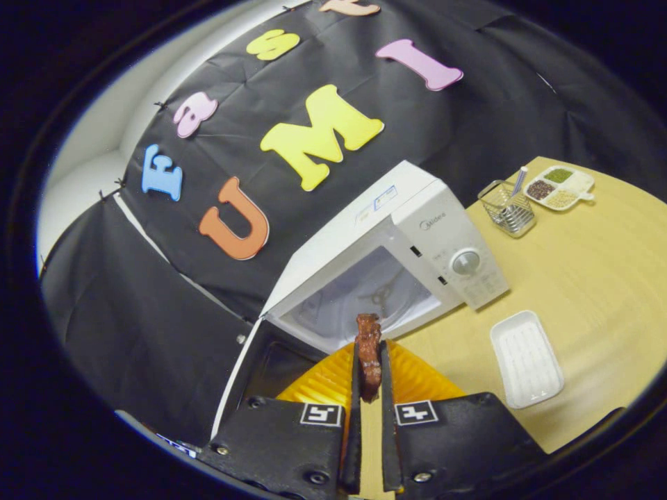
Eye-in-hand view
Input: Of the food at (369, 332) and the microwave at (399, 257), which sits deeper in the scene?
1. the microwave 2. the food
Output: 1
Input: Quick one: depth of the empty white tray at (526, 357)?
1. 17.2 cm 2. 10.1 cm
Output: 1
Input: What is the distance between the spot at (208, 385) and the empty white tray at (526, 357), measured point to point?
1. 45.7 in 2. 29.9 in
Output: 1
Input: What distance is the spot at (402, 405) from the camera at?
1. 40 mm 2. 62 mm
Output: 2
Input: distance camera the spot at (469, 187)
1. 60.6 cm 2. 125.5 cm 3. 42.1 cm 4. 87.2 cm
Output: 1
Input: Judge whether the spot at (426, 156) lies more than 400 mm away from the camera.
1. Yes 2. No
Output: 1
